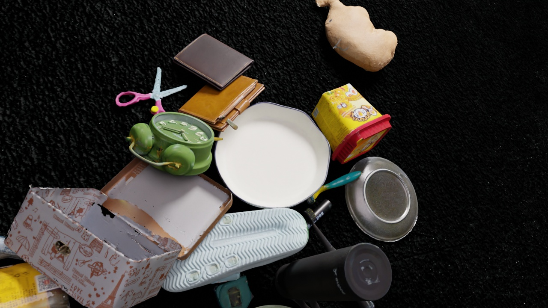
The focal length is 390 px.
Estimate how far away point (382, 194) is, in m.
0.791
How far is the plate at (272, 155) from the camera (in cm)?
70.8
